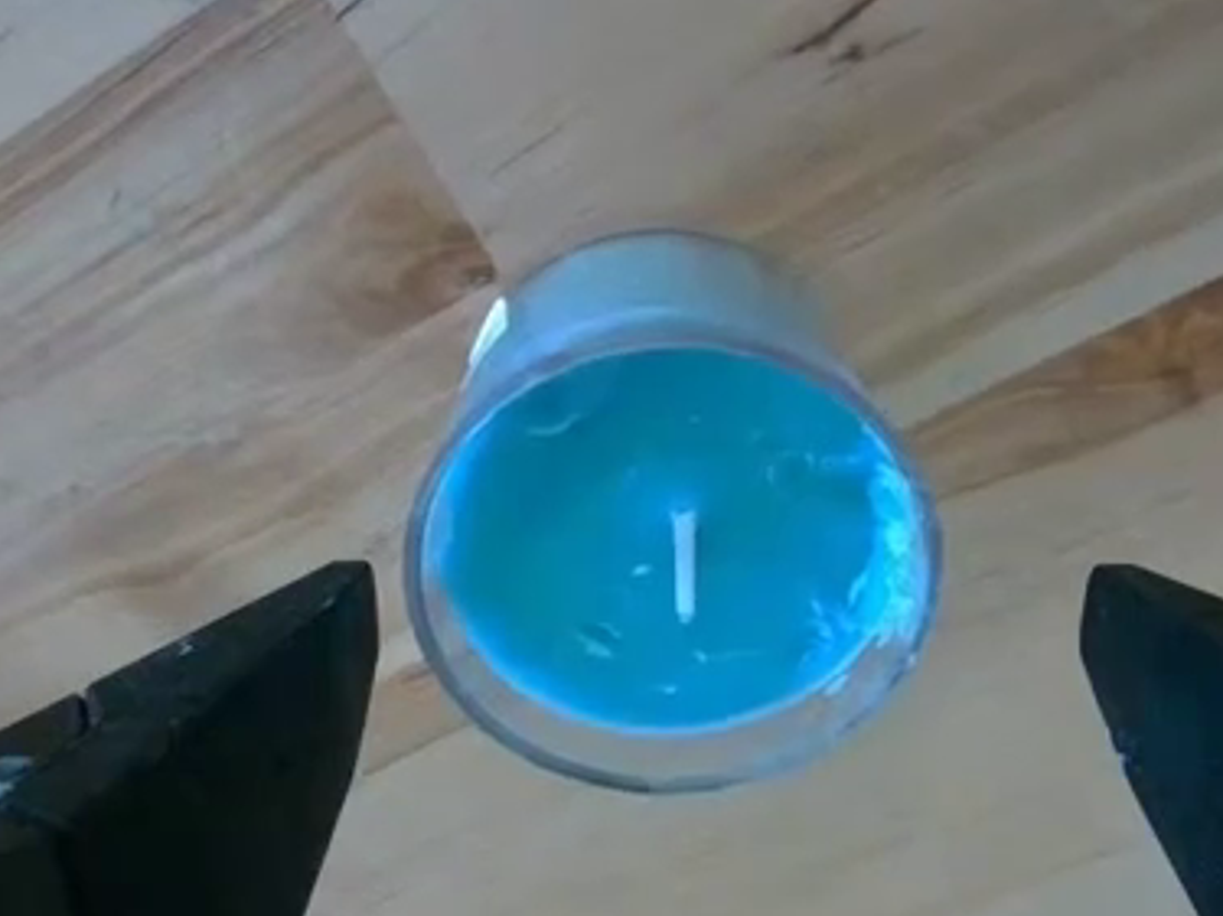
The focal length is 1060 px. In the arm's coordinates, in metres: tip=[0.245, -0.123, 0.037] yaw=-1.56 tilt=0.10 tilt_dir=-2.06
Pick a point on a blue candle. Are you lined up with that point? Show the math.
Blue candle: at (676, 542)
Going straight down, the gripper lands at: (725, 617)
Error right in the image: about -0.005 m
Error up in the image: about 0.008 m
Image right, in the arm's axes = (cos(yaw), sin(yaw)) = (cos(-1.56), sin(-1.56)) = (0.011, -1.000)
Image up, in the arm's axes = (-sin(yaw), cos(yaw)) = (1.000, 0.011)
Move = error right * image right + error up * image up = -0.005 * (0.011, -1.000) + 0.008 * (1.000, 0.011) = (0.008, 0.005) m
Goal = tip + move = (0.245, -0.123) + (0.008, 0.005) = (0.253, -0.118) m
Length of the move = sqrt(0.008^2 + 0.005^2) = 0.009 m
Lined up (within 0.02 m)? 0.009 < 0.02, so yes
